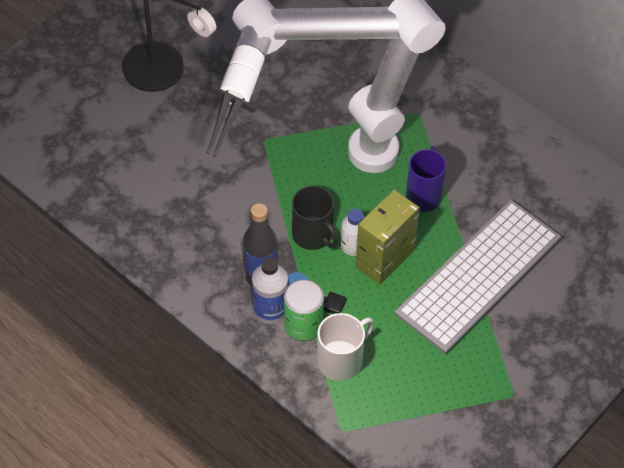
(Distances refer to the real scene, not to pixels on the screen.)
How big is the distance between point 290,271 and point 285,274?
14.5cm

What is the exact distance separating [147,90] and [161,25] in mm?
187

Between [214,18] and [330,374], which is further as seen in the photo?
[214,18]

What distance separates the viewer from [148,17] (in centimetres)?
318.5

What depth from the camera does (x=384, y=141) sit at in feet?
10.309

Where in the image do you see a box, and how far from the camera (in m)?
(386, 236), 2.921 m

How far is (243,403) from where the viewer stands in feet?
12.758

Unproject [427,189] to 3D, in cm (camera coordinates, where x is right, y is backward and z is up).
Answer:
(22.8, -307.2, 8.8)

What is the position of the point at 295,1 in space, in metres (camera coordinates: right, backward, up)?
(-0.037, -3.440, 0.512)

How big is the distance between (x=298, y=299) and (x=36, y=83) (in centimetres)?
82.1

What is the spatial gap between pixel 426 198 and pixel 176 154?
1.726 feet

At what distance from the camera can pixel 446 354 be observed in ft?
9.721

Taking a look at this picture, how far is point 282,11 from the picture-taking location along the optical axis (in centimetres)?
298.3

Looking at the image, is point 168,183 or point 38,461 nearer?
point 168,183

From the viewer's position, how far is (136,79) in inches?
129.79

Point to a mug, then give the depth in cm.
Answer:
(313, 218), 312.2 cm

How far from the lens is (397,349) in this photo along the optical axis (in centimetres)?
296.8

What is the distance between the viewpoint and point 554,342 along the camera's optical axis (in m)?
2.981
